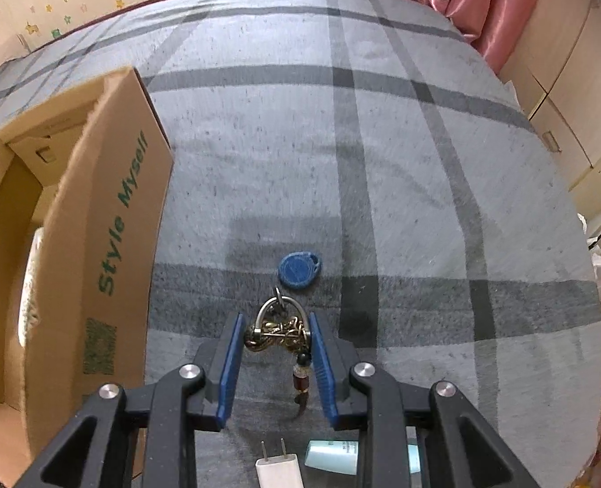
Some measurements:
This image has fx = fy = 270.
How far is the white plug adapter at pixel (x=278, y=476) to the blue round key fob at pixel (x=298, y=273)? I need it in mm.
147 mm
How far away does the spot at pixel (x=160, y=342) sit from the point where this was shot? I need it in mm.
174 mm
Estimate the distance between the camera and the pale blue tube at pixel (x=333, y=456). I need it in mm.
136 mm
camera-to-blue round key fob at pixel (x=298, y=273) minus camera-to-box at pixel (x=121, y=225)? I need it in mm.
51 mm
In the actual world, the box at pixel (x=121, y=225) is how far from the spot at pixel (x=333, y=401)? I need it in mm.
162 mm
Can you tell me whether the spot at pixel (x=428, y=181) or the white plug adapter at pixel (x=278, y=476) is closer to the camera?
the white plug adapter at pixel (x=278, y=476)
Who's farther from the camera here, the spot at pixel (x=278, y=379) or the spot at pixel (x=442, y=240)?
the spot at pixel (x=442, y=240)
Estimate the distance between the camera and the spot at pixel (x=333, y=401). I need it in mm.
69 mm
